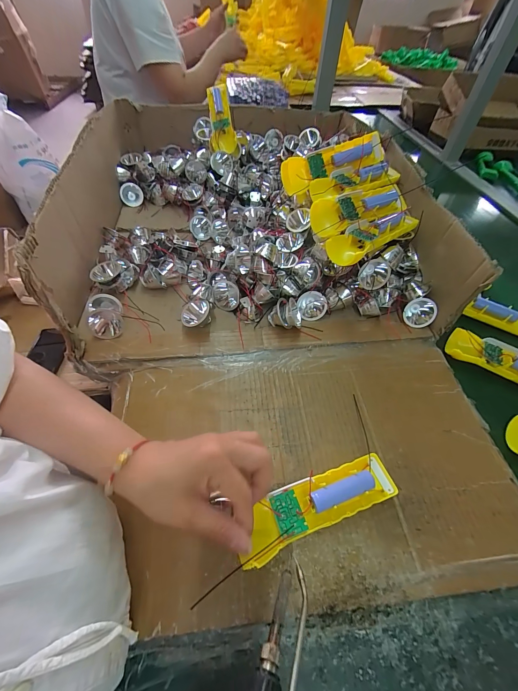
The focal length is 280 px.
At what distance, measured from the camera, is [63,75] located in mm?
1600

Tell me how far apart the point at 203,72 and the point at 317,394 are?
79.8 cm

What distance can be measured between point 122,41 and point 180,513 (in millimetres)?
857

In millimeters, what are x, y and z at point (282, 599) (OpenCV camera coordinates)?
(17, 180, 200)

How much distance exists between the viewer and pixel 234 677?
217 millimetres

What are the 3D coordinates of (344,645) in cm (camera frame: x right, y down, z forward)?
(6.8, 24.0, 22.6)

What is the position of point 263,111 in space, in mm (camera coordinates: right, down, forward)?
(9, -464, 562)

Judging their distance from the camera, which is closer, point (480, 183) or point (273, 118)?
point (273, 118)

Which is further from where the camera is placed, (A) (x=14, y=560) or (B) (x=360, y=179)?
(B) (x=360, y=179)

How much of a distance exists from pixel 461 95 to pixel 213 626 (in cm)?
106.8

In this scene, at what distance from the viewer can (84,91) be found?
1623 millimetres

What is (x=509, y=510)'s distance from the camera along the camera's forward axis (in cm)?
27.0

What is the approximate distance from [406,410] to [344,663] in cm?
23.3

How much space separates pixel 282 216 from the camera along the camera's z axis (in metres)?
0.444

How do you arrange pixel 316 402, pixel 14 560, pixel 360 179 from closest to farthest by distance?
pixel 14 560, pixel 316 402, pixel 360 179

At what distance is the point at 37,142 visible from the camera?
1.030 metres

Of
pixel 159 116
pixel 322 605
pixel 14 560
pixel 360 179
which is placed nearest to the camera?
pixel 14 560

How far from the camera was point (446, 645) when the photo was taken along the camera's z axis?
224 millimetres

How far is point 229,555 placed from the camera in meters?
0.255

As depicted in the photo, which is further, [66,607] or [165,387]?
[165,387]

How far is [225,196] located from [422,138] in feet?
2.036

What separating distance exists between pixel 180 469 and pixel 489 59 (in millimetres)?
953

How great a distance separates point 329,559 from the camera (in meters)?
0.254
